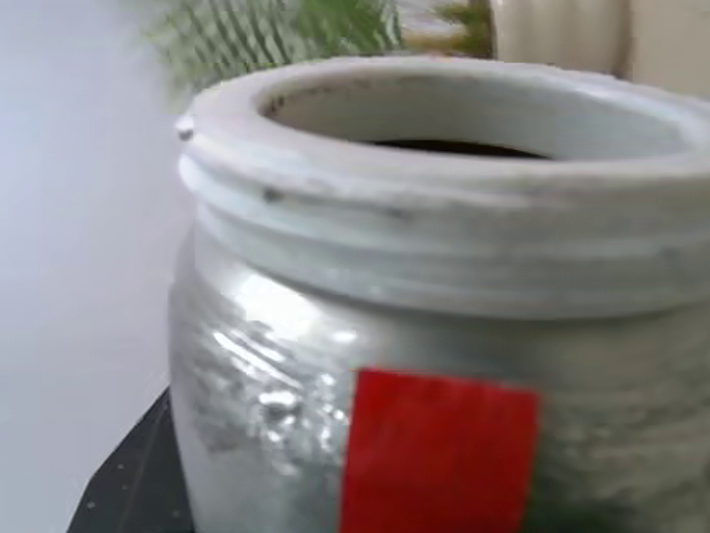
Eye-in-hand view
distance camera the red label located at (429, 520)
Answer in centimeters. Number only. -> 5.6
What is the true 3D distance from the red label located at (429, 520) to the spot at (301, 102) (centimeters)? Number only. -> 4.4
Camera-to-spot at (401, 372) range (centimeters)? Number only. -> 5.6
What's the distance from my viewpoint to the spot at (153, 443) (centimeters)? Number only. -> 6.7
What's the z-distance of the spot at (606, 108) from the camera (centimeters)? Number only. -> 6.9
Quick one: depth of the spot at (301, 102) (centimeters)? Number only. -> 6.8
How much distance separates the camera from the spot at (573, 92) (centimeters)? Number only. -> 7.0
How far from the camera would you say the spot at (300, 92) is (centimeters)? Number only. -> 6.7
